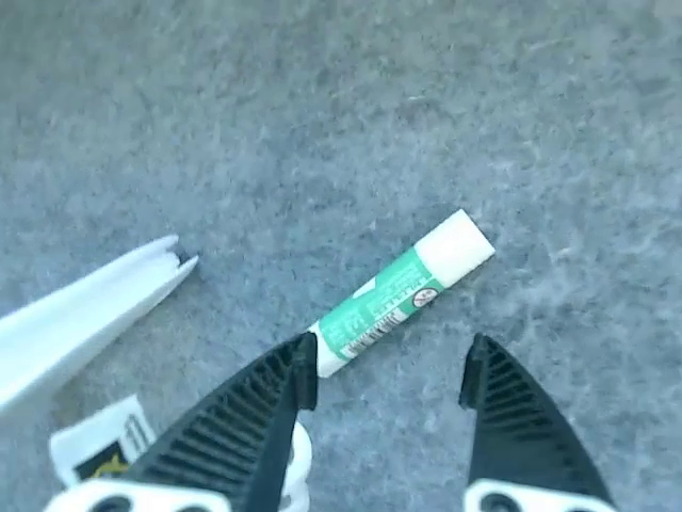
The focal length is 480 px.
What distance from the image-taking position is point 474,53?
19.3 centimetres

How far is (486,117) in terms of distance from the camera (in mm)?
188

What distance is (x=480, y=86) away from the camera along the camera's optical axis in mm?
191

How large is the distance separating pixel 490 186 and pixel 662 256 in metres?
0.06

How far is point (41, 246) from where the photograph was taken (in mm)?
283

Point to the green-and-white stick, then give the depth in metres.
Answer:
[401, 297], 0.171 metres

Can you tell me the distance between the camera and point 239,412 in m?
0.10

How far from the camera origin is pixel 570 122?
0.573 ft

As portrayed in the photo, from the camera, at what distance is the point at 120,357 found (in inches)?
9.66

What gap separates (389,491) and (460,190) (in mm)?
117

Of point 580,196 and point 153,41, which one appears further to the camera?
point 153,41

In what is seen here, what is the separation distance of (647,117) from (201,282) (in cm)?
19.6

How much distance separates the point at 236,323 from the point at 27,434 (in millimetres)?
151

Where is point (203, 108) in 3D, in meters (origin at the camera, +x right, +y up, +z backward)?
(-0.077, 0.076, -0.247)

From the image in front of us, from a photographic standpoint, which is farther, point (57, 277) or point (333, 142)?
point (57, 277)

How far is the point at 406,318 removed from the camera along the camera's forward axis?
18.7cm

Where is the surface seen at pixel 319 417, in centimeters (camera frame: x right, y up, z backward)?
(-1.4, -6.6, -19.6)

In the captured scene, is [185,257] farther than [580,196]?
Yes
